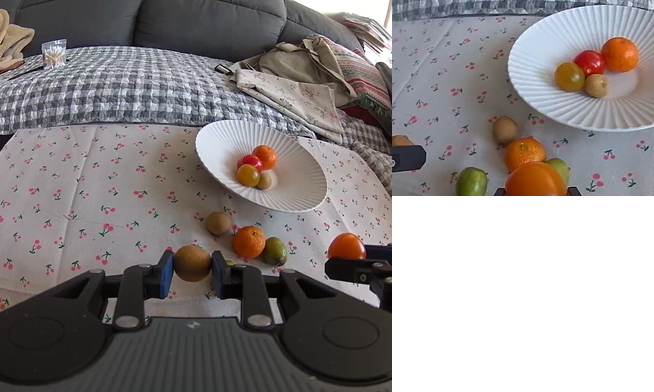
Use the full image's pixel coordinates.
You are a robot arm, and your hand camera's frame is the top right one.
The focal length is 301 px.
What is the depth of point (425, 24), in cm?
50.1
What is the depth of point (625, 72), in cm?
33.6
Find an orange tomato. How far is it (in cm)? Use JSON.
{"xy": [537, 195], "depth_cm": 12.8}
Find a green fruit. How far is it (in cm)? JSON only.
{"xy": [471, 185], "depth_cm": 25.0}
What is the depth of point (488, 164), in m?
0.286
